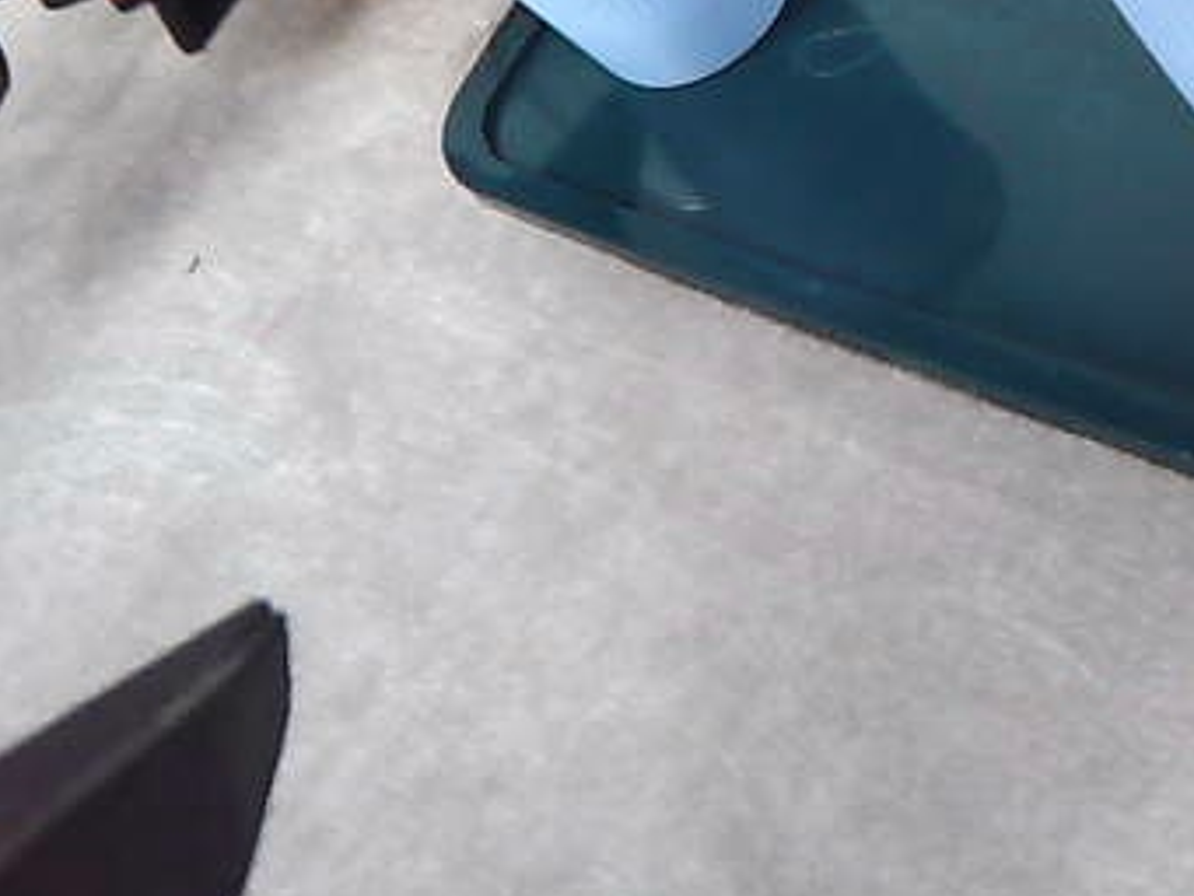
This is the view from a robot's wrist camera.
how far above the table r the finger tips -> around 163 mm
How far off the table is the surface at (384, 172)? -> around 0 mm
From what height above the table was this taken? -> around 271 mm
